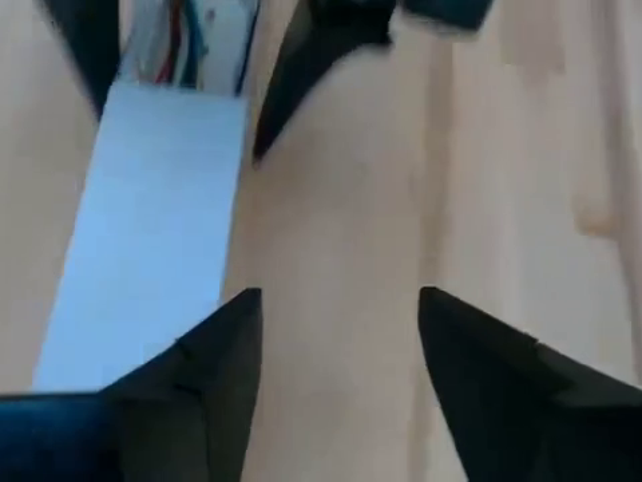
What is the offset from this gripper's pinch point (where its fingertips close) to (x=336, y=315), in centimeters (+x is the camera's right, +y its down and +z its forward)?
(0.0, 1.5, 8.9)

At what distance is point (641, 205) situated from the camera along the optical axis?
9.80 inches

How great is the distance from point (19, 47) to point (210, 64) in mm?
124

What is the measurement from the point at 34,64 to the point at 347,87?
0.515ft

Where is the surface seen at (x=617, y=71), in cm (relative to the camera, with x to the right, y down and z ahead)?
(18.7, -10.7, 27.8)

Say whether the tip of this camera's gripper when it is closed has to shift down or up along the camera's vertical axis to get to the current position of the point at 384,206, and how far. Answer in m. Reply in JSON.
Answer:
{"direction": "up", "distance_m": 0.036}

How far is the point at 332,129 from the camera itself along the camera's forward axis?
227mm

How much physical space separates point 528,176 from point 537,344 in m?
0.188

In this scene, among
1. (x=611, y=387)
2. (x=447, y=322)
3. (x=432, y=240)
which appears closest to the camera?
(x=611, y=387)

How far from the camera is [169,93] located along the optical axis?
0.150 meters

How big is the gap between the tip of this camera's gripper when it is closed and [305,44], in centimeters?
9.5

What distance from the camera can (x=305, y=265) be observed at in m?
0.203

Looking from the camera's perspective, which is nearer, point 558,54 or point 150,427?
point 150,427

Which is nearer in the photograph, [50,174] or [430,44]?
[50,174]

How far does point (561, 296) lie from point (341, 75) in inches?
6.40

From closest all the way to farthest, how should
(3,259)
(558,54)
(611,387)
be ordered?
(611,387), (3,259), (558,54)

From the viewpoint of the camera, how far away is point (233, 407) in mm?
74

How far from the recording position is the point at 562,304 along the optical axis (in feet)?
0.728

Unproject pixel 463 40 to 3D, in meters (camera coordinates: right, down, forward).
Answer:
(0.085, -0.120, 0.262)

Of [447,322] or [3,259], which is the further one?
[3,259]

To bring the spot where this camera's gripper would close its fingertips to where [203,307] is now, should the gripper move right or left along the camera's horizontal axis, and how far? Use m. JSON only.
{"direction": "left", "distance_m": 0.043}

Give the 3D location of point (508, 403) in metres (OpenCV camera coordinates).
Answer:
(0.031, 0.027, 0.072)

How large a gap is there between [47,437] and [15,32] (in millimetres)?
248

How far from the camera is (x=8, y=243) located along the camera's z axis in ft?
0.593

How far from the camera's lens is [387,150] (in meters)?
0.229

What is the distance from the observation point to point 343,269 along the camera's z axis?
8.10 inches

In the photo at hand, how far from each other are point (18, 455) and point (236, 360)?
1.56 inches
